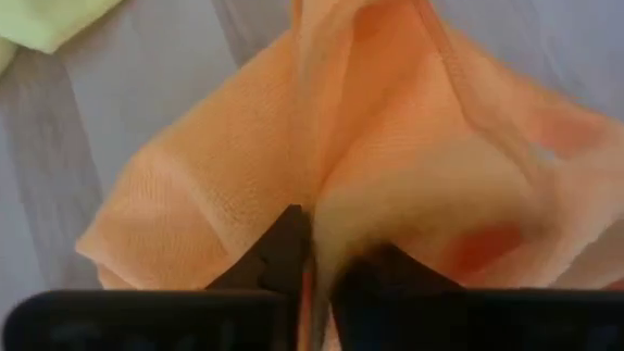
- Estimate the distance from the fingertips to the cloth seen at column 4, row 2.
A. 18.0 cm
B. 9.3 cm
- A.
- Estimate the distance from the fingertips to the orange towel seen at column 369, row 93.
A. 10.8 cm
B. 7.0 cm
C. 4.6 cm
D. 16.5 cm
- C.
